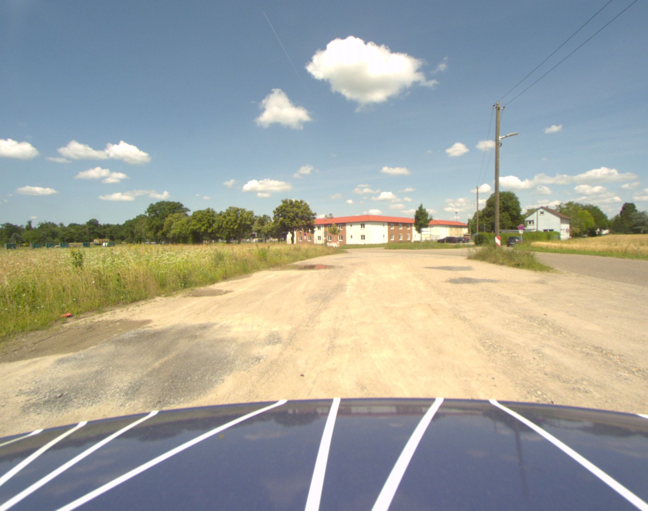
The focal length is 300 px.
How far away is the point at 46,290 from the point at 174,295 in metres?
2.86

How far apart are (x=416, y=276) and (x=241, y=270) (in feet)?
25.9

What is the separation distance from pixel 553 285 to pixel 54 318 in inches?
496

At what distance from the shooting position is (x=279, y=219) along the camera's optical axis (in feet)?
205

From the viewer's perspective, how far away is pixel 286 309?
289 inches

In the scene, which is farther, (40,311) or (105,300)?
(105,300)

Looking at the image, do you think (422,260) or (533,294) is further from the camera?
(422,260)

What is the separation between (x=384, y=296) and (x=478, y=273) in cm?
597

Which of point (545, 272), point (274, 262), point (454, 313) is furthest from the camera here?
point (274, 262)

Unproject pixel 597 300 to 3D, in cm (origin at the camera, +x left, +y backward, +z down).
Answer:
(-636, -680, 105)

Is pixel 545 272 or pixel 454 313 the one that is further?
pixel 545 272

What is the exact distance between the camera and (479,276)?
11222mm

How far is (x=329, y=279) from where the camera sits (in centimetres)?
1218

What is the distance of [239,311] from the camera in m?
7.29

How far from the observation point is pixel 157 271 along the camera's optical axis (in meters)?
10.8

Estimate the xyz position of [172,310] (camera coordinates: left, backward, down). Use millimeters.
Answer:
(3624, -7524, 1325)

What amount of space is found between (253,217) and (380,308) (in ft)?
247

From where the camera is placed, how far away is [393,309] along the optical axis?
6842 mm

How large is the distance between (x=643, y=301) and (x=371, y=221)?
65.0 m

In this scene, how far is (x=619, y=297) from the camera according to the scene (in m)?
7.03

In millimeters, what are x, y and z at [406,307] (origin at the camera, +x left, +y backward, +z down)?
(-1926, -6997, 1206)

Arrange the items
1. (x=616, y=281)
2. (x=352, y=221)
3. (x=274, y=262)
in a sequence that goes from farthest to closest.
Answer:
(x=352, y=221) → (x=274, y=262) → (x=616, y=281)

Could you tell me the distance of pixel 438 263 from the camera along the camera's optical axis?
54.8 feet
